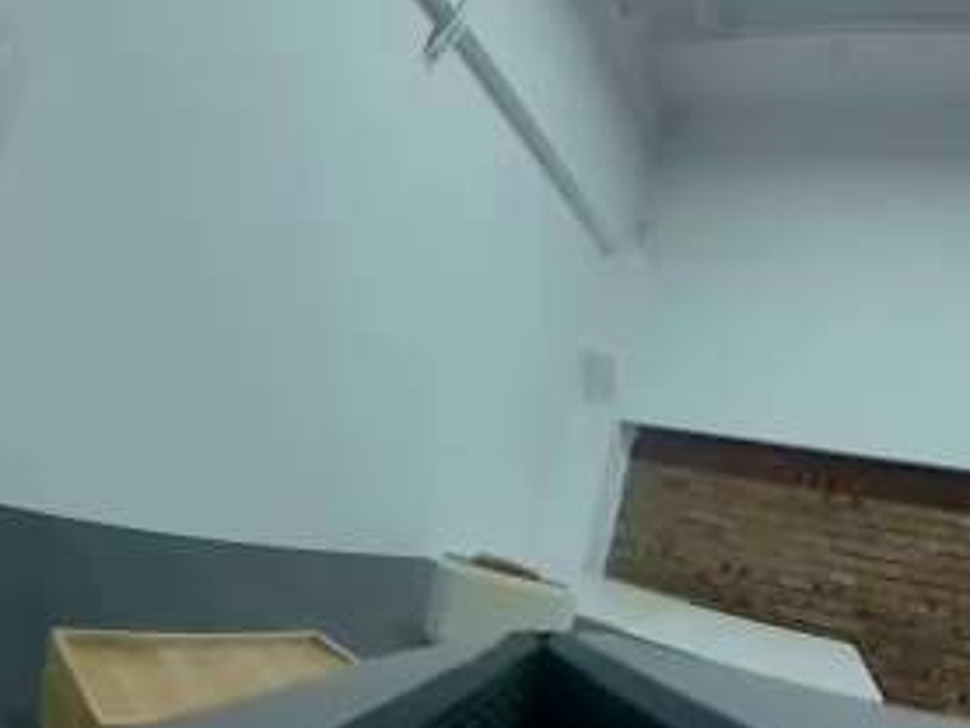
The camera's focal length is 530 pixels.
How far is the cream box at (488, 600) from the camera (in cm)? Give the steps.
Real span ≈ 18.6 cm
Endpoints: (432, 600), (572, 600)
Apparent span = 572 - 432 = 140 px
Depth = focal length * real span / apparent span = 530 * 18.6 / 140 = 70.4 cm
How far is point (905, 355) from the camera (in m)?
1.594
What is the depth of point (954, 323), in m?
1.537
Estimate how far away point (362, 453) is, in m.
1.126
